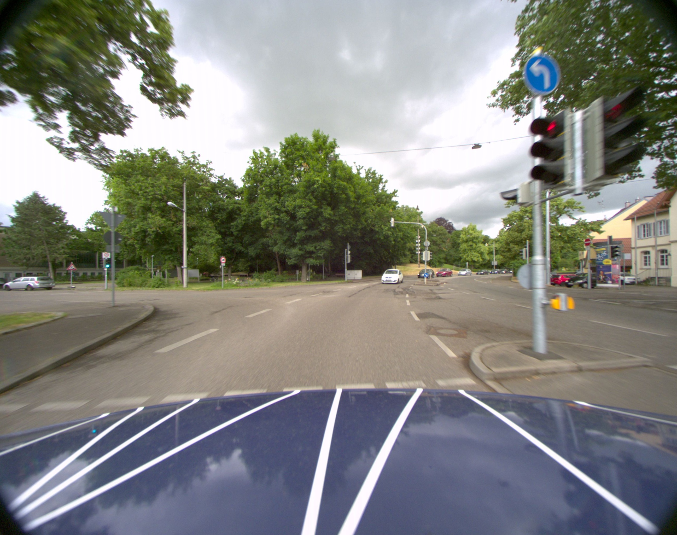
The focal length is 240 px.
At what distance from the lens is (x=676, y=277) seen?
2371 cm

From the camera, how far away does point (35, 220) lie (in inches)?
1369

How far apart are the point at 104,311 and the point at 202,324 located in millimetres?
5877

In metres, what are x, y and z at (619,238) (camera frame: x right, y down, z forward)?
(47.60, -5.39, 40.39)

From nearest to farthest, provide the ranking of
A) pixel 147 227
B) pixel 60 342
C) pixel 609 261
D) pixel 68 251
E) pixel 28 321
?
pixel 60 342 < pixel 28 321 < pixel 609 261 < pixel 147 227 < pixel 68 251

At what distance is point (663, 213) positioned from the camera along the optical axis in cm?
2674

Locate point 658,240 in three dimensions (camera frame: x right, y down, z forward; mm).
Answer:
(37106, -3392, 27687)

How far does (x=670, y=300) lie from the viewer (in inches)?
533

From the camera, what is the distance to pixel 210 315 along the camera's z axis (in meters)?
8.97

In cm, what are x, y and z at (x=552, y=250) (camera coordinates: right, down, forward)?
(2265, -205, 2529)

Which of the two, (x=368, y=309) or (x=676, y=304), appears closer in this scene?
(x=368, y=309)

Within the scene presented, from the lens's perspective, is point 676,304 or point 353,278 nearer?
point 676,304

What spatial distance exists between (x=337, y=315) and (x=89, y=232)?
6718 cm

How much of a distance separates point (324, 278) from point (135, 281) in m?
23.9

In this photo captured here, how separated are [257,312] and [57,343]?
5.07 m

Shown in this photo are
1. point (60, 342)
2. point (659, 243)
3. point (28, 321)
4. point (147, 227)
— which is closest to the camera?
point (60, 342)

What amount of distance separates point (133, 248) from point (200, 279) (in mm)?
11510

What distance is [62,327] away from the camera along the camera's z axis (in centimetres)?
676

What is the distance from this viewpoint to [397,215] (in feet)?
111

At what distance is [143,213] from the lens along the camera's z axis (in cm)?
2743

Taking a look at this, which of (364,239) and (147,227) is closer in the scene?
(147,227)

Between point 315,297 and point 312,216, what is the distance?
12225mm

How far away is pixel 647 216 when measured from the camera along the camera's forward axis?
92.8 feet
